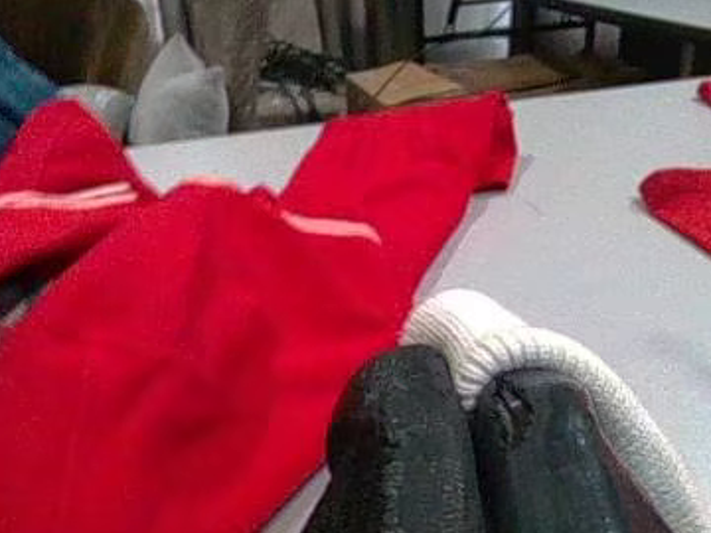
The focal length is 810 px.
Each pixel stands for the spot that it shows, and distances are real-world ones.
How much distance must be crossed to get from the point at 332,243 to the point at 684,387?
0.172 metres

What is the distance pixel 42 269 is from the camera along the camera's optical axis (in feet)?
1.005

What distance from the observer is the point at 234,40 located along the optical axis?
1.350 metres

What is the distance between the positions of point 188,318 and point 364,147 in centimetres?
32.9

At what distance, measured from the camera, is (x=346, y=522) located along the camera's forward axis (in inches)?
2.54

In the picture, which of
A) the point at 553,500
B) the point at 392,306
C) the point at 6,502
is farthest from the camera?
the point at 392,306

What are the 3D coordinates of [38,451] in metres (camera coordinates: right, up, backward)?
(-0.087, -0.051, -0.225)

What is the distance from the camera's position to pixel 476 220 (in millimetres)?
519

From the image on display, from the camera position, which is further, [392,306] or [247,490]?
[392,306]

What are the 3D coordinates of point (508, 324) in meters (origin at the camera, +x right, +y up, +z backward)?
(0.017, -0.007, -0.090)

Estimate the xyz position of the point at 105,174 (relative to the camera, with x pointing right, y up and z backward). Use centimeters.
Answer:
(-11.8, 4.3, -39.5)

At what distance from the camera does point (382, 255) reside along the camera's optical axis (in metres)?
0.396

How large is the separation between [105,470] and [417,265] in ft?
0.807

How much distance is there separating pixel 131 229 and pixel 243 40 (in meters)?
1.099

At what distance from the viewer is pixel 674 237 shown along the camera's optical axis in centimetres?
48.1

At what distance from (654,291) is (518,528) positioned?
1.253ft

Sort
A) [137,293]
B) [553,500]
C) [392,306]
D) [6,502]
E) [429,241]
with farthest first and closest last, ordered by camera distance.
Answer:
1. [429,241]
2. [392,306]
3. [137,293]
4. [6,502]
5. [553,500]

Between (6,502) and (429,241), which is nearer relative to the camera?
(6,502)

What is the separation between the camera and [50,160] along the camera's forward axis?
37.3cm

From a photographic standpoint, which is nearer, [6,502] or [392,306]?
[6,502]

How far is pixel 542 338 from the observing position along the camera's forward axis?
0.288 feet

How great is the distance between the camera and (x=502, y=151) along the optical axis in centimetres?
59.6

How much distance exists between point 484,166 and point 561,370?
49.8 centimetres
